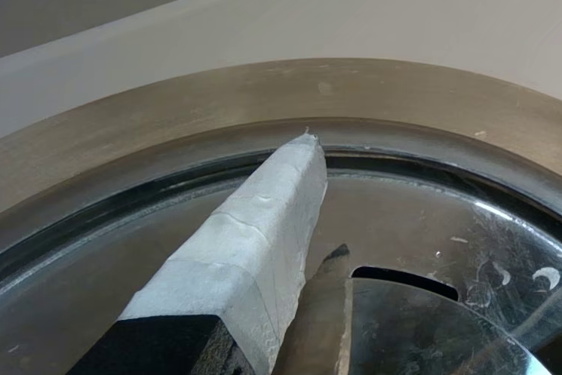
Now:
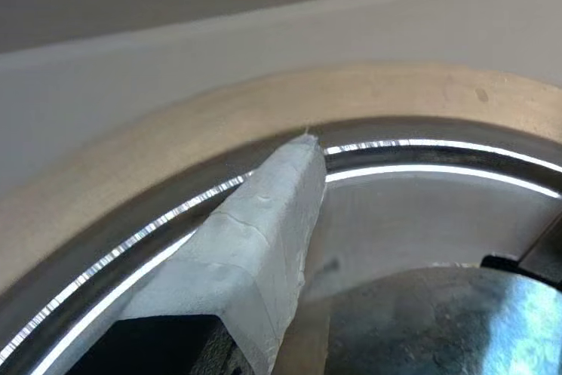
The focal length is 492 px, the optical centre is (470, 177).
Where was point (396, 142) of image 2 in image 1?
[223, 150]
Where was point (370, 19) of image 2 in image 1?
[207, 18]
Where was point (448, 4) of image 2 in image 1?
out of view
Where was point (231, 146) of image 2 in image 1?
[22, 187]
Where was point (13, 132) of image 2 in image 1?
out of view
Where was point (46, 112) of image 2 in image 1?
out of view
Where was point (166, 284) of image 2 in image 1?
on the gripper
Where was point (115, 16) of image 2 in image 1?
out of view
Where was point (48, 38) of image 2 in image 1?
out of view
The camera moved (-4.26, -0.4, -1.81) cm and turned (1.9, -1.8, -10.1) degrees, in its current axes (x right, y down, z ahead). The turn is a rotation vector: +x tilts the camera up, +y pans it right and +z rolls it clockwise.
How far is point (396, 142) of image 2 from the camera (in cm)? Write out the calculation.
Same point in image 1: (223, 150)
Lens distortion: small
Corrected for the turn = (223, 150) rotated by (-1.9, 1.8, 10.1) degrees = (250, 126)
Shift in x = 250 - 396 = -146 px
Pixels from centre = 250 - 470 = -220 px
Depth = (focal length * move right - pixels from centre * move ahead) / shift = (492 * (-4.26) - (-220) * (-1.81)) / (-146) = (-2095.92 - 398.2) / (-146) = -2494.12 / (-146) = 17.1 cm
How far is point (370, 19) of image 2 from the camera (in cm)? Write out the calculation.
Same point in image 1: (207, 18)
Lens distortion: small
Corrected for the turn = (207, 18) rotated by (-1.9, 1.8, 10.1) degrees = (259, -3)
Shift in x = 259 - 370 = -111 px
Pixels from centre = 259 - 470 = -211 px
Depth = (focal length * move right - pixels from centre * move ahead) / shift = (492 * (-4.26) - (-211) * (-1.81)) / (-111) = (-2095.92 - 381.91) / (-111) = -2477.83 / (-111) = 22.3 cm
